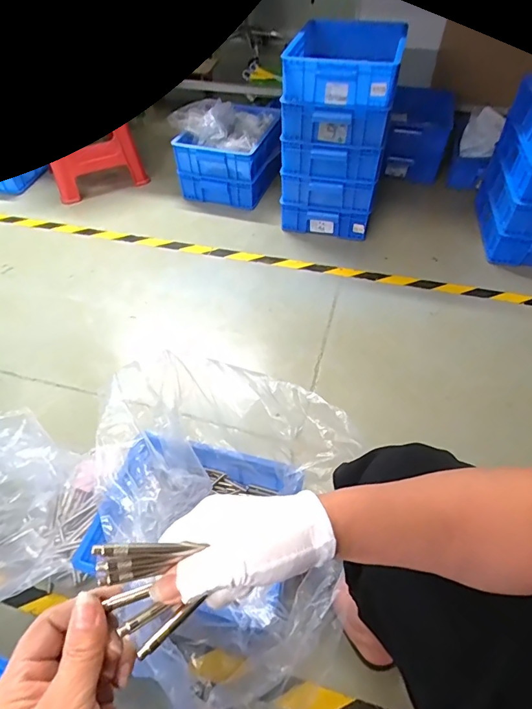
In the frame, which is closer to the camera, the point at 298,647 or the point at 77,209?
the point at 298,647

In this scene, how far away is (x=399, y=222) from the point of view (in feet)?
4.429

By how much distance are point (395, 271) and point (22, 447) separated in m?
1.149

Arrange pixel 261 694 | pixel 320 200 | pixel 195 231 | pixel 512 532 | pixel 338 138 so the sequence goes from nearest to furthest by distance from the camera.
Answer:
pixel 512 532 → pixel 261 694 → pixel 338 138 → pixel 320 200 → pixel 195 231

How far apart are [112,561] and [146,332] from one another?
99.9cm

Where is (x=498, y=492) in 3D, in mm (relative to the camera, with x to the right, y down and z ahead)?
(177, 106, 319)

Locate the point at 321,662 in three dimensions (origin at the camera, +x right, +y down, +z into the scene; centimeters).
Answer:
(9.0, 49.5, 67.0)

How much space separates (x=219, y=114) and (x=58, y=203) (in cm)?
71.5

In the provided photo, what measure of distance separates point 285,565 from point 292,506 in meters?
0.040

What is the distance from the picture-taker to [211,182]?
1448mm

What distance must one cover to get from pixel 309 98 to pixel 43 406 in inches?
40.99

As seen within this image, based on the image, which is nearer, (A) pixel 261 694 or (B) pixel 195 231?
(A) pixel 261 694

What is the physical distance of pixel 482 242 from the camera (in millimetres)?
1272

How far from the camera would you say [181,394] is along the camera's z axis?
764 mm

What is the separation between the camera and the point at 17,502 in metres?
0.838

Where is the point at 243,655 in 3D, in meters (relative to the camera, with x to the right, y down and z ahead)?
(-0.036, 0.477, 0.661)

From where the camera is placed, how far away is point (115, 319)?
1.201m

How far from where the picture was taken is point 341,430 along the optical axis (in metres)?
0.711

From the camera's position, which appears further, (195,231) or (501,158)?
(195,231)

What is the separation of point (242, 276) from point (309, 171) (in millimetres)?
365

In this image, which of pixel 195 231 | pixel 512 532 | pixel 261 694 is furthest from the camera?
pixel 195 231

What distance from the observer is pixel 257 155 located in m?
1.473

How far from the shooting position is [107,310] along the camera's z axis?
1.206 meters
